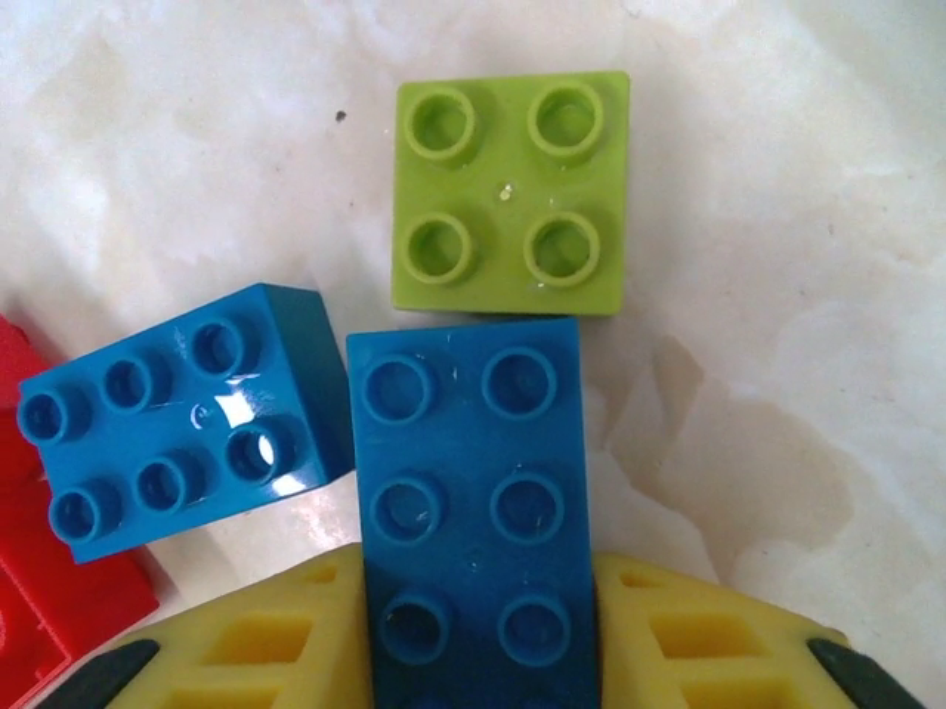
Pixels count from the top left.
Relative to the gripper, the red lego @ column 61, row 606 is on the left.
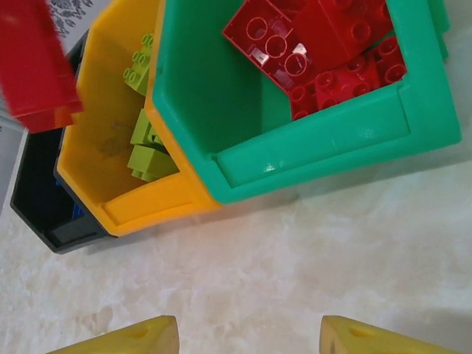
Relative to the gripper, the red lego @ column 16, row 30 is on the left.
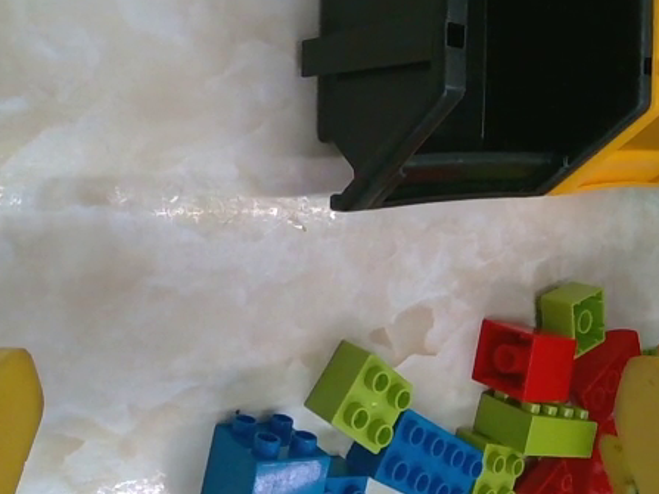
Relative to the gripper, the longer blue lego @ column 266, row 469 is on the left.
